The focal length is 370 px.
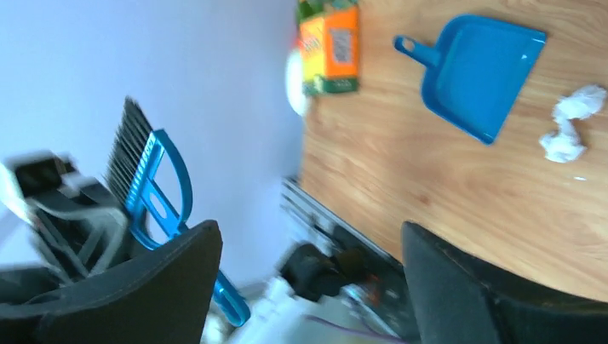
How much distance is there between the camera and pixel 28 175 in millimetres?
359

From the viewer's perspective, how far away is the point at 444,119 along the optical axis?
18.46 inches

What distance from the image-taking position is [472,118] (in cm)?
43.0

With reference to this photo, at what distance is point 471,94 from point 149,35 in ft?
1.72

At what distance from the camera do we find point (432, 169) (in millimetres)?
497

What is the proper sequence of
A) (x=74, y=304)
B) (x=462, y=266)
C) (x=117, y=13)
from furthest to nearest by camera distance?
(x=117, y=13), (x=462, y=266), (x=74, y=304)

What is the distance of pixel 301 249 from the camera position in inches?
22.71

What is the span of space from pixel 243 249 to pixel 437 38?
0.65m

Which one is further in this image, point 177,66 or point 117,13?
point 177,66

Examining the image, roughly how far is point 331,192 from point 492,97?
0.38 metres

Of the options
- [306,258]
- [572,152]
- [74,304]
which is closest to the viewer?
[74,304]

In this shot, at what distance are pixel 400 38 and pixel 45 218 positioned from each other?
47.4 centimetres

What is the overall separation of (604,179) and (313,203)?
532 mm

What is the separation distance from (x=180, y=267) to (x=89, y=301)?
3.6 cm

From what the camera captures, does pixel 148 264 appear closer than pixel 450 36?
Yes

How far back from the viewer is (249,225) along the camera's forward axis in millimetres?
875

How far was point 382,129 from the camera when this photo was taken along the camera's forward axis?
577mm

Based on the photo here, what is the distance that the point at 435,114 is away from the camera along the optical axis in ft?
1.59

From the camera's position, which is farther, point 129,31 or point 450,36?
point 129,31

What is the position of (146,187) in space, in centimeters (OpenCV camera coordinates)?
(-11.4, 1.1, 26.7)

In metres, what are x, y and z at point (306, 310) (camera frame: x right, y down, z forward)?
(0.004, 0.218, 0.572)

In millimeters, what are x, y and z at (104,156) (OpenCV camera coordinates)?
(-359, -28, 667)

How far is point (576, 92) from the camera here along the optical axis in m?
0.33
